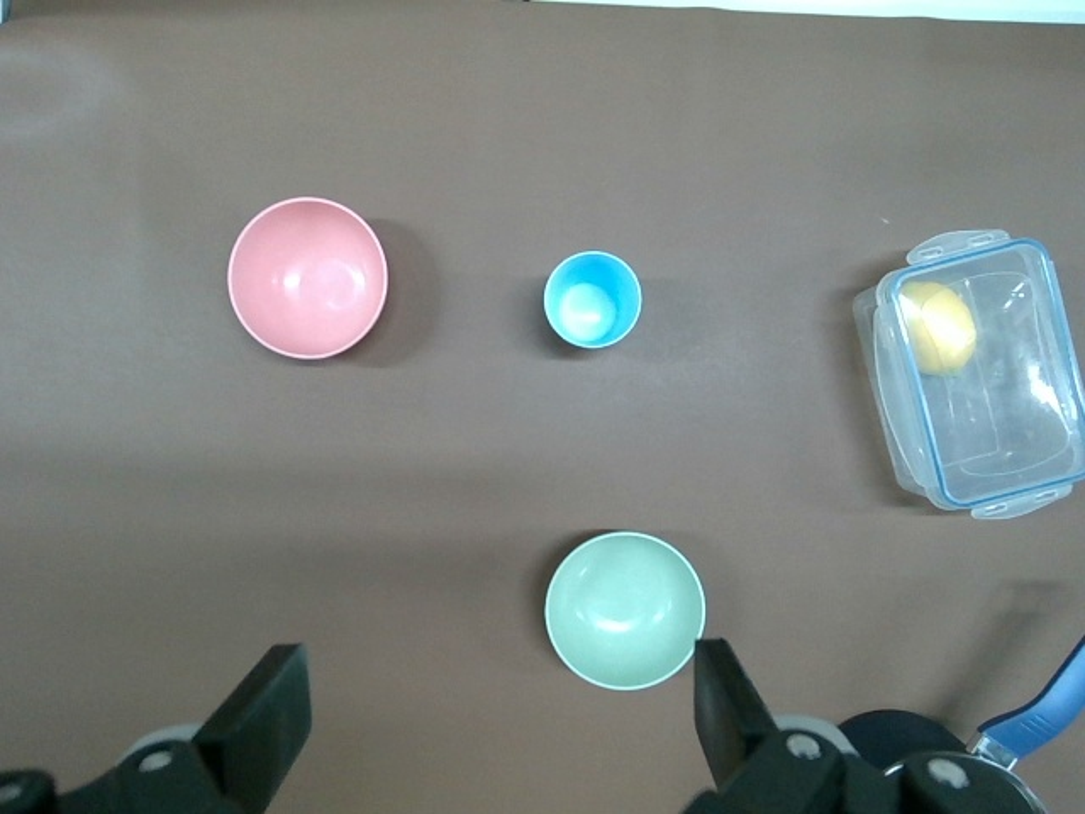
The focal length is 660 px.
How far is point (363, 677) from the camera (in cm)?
60.6
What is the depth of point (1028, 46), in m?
0.59
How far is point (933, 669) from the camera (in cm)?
60.0
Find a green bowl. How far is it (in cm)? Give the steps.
Location: (623, 597)
Edge pixels: (590, 680), (660, 539)
Apparent size = √((660 − 590)² + (680 − 539)²) = 157 px
Actual size ≈ 13.4 cm
Depth = focal length × actual size / apparent size = 660 × 13.4 / 157 = 56.3 cm
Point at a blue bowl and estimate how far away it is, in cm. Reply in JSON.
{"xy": [594, 292], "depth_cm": 58.8}
